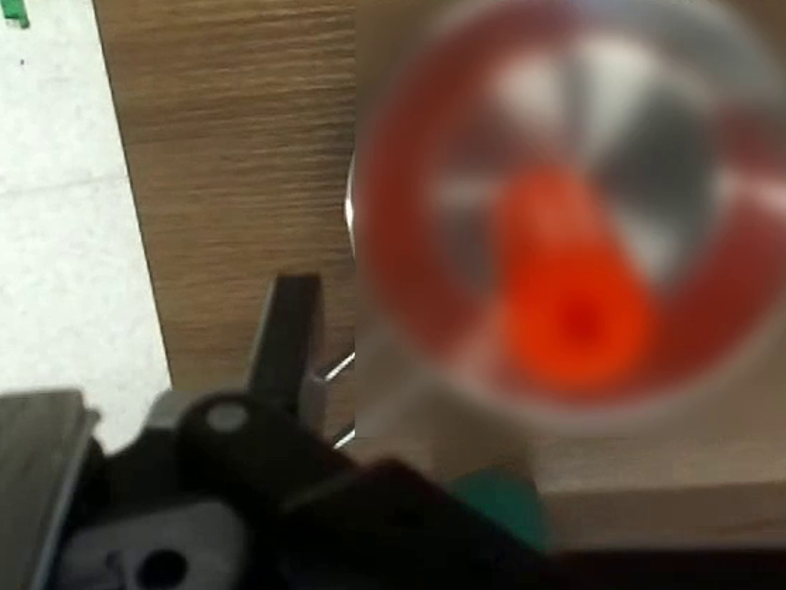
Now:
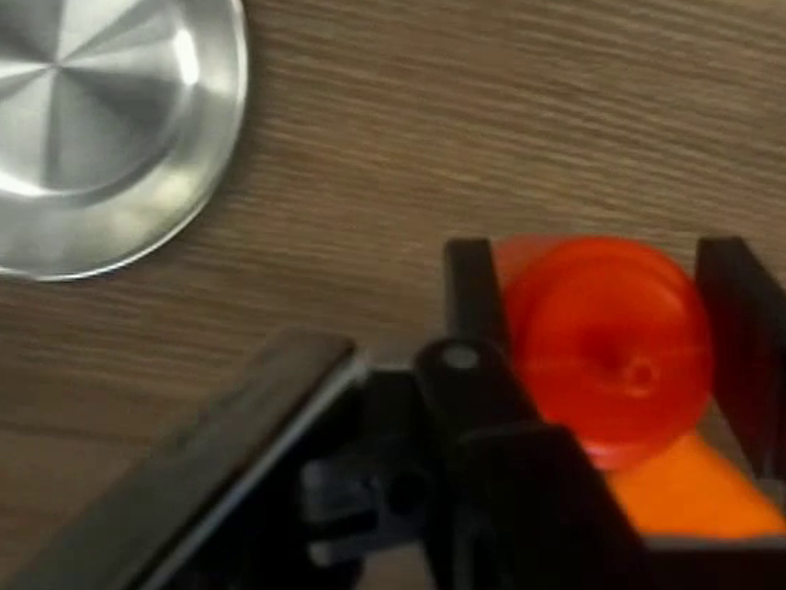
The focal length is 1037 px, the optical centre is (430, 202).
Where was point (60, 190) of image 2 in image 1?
hidden
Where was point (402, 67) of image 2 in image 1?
out of view
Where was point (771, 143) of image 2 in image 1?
out of view
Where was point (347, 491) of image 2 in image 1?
on the gripper
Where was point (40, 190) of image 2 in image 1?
hidden
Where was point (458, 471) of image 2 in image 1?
on the gripper
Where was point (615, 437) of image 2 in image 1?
on the gripper
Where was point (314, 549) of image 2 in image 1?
on the gripper
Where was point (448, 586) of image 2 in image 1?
on the gripper
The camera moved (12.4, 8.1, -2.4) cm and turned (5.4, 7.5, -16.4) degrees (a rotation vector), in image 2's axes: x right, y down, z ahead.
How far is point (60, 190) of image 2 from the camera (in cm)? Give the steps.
In image 1: hidden, so can't triangulate
Estimated depth ≈ 36.0 cm
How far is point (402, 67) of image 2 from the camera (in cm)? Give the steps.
In image 1: out of view, so can't triangulate
Estimated depth ≈ 35.6 cm
